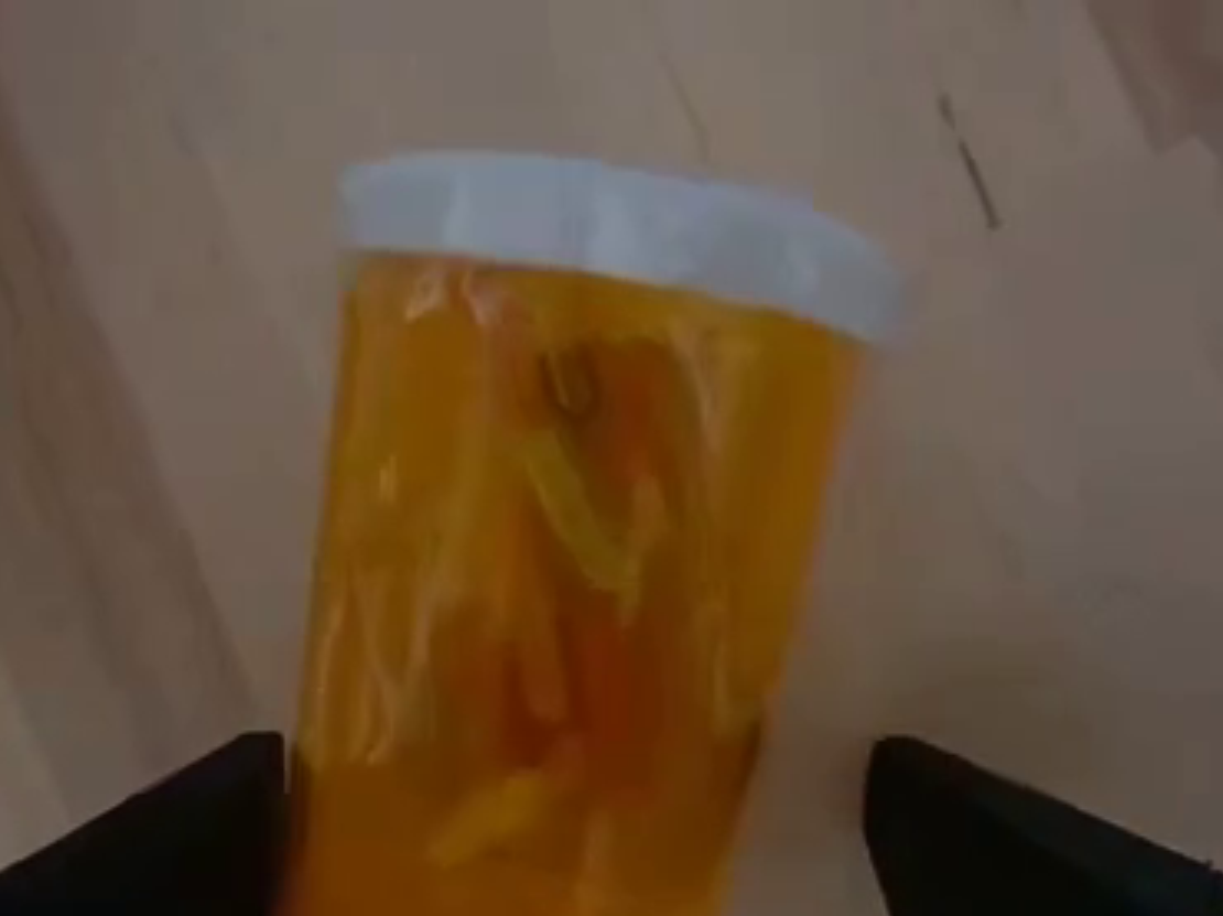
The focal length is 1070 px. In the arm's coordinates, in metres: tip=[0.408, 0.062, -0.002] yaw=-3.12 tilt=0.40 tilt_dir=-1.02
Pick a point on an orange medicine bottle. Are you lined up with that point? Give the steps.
Orange medicine bottle: at (563, 596)
Spot straight below the gripper: (602, 792)
Offset right in the image ≈ 0.000 m
Offset up in the image ≈ 0.020 m
Image right, in the arm's axes = (cos(yaw), sin(yaw)) = (cos(-3.12), sin(-3.12)) = (-1.000, -0.022)
Image up, in the arm's axes = (-sin(yaw), cos(yaw)) = (0.022, -1.000)
Move = offset right * image right + offset up * image up = 0.000 * (-1.000, -0.022) + 0.020 * (0.022, -1.000) = (0.000, -0.020) m
Target = tip + move = (0.408, 0.062) + (0.000, -0.020) = (0.408, 0.042) m
Distance to move = sqrt(0.000^2 + (-0.020)^2) = 0.02000 m
Lined up (within 0.02 m)? 0.02000 >= 0.02, so no
